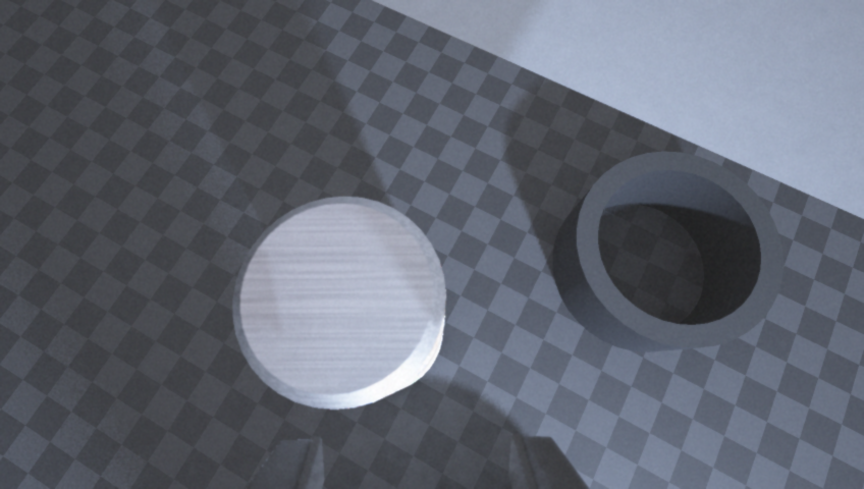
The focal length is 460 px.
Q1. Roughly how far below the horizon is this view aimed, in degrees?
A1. ~75°

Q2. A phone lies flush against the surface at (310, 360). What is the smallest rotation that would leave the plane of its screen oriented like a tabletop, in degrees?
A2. ~0°

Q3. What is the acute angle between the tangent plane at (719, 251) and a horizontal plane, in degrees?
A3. ~90°

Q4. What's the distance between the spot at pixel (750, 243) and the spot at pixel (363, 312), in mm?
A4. ~197 millimetres

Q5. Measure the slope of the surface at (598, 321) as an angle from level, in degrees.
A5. ~90°

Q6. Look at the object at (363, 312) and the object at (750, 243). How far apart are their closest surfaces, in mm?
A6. ~68 millimetres

